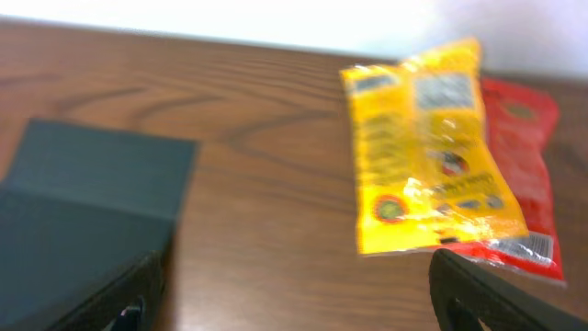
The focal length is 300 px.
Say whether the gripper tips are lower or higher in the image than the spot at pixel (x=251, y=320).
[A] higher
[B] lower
A
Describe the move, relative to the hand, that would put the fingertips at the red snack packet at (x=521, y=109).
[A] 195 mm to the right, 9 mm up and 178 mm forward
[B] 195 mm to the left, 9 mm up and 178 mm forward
A
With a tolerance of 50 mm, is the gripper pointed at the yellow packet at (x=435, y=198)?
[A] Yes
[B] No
B
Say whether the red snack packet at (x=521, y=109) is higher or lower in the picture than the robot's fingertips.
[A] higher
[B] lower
A
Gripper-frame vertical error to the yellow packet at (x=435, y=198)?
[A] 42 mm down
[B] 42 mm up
A
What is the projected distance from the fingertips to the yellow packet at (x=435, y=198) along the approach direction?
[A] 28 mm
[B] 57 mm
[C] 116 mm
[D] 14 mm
C
